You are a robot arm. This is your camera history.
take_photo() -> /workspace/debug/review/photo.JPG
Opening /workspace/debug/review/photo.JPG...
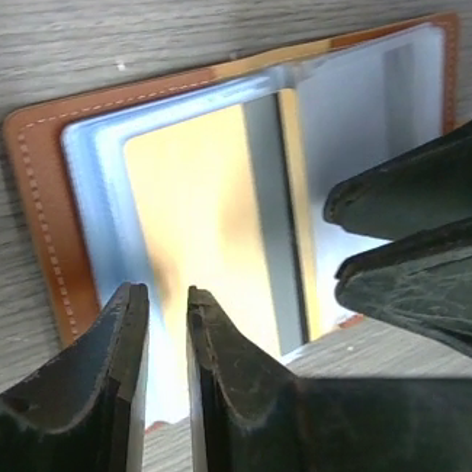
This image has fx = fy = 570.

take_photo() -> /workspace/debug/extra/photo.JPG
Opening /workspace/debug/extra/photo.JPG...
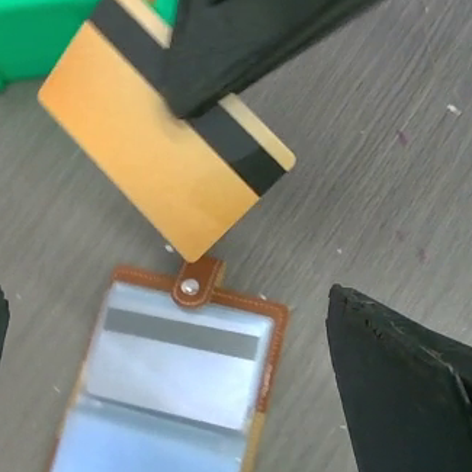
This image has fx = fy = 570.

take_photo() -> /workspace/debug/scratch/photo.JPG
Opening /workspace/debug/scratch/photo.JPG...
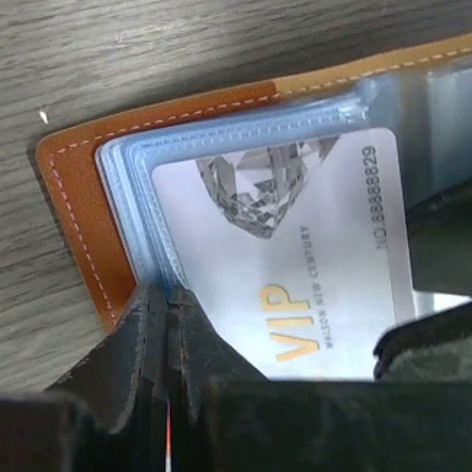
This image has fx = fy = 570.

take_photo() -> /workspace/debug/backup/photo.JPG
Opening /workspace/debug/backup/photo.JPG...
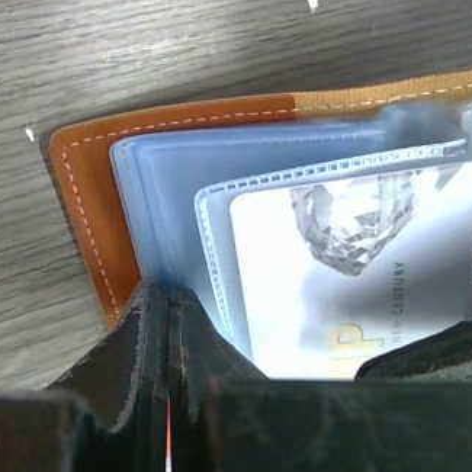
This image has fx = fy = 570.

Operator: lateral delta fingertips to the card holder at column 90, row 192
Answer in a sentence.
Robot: I need to move sideways to line up with the card holder at column 90, row 192, and the move is 17 millimetres left.
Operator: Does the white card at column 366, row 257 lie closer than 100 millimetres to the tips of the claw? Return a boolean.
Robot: true
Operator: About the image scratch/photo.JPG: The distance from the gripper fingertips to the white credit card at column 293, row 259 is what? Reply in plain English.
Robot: Distance from the fingertips to the white credit card at column 293, row 259: 35 millimetres.
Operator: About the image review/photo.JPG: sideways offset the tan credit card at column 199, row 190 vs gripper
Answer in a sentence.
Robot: I need to move sideways to line up with the tan credit card at column 199, row 190, and the move is 9 millimetres right.
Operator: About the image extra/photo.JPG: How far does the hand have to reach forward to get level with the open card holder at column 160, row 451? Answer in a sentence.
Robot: In the gripper's forward direction, the gap from the tips to the open card holder at column 160, row 451 measures 17 millimetres.
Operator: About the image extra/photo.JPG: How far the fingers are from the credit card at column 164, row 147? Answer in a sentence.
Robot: Distance from the claw tips to the credit card at column 164, row 147 is estimated at 63 millimetres.
